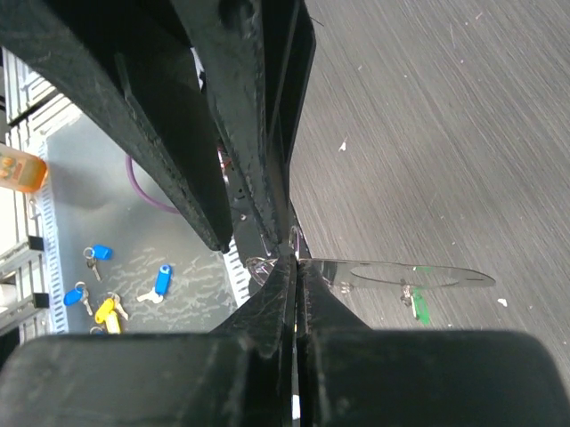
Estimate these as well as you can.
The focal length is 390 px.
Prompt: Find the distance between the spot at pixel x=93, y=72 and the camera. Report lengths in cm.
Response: 9.6 centimetres.

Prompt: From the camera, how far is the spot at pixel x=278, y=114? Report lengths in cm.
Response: 13.6 centimetres.

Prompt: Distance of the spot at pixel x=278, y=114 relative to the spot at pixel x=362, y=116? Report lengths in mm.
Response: 428 millimetres.

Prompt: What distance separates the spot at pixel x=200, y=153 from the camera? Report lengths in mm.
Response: 134 millimetres.

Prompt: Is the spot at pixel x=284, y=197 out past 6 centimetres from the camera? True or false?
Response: True.

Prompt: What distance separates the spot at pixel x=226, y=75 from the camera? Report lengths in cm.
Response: 9.6 centimetres.

